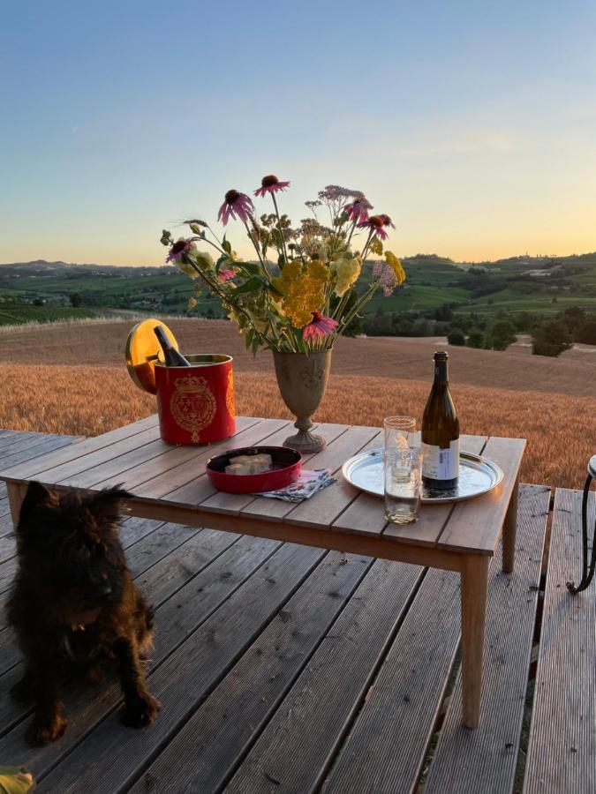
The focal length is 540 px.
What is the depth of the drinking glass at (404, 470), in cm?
166.7
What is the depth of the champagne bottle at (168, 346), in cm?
248.6
